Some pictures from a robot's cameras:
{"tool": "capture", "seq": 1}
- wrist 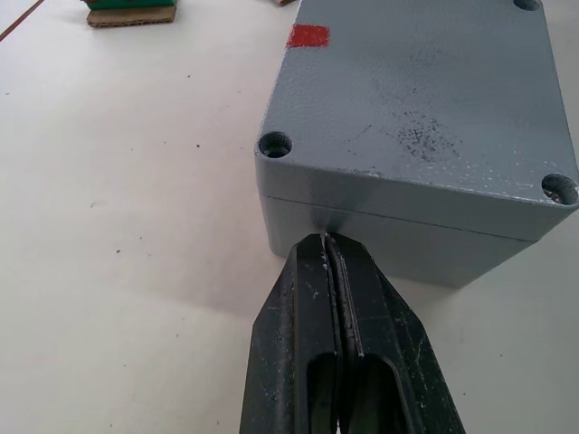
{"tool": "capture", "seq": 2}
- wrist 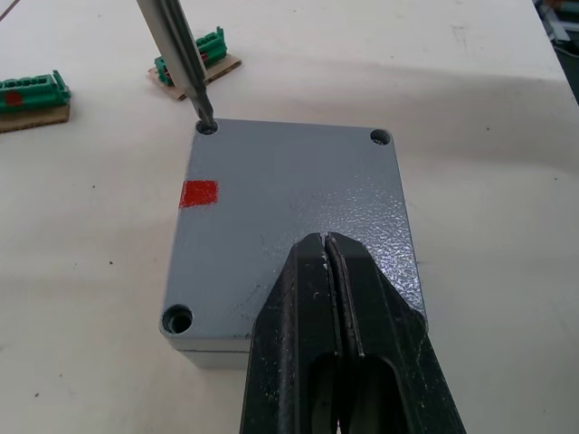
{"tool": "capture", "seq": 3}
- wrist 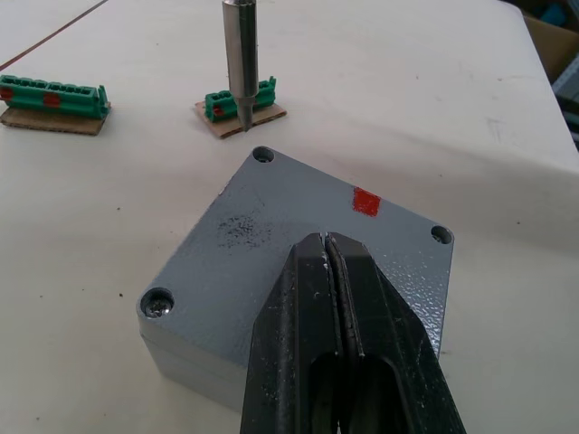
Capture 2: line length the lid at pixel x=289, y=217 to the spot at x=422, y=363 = 0.06 m
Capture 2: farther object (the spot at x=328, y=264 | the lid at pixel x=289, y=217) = the lid at pixel x=289, y=217
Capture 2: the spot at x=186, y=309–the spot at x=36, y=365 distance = 0.09 m
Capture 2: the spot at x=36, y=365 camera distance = 0.13 m
